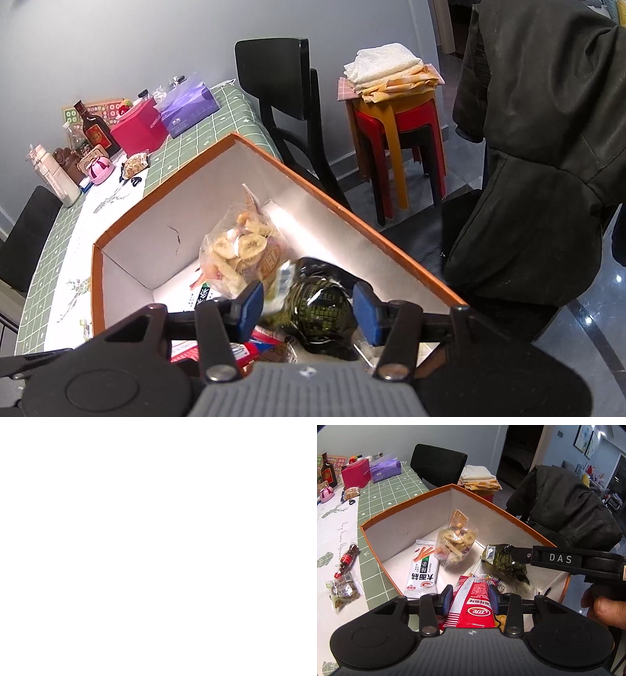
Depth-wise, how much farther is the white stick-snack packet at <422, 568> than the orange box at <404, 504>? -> 0.041 m.
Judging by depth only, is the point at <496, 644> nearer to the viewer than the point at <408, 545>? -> Yes.
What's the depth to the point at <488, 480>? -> 0.852 m.
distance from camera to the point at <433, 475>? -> 0.599 m.
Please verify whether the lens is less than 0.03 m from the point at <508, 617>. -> No.
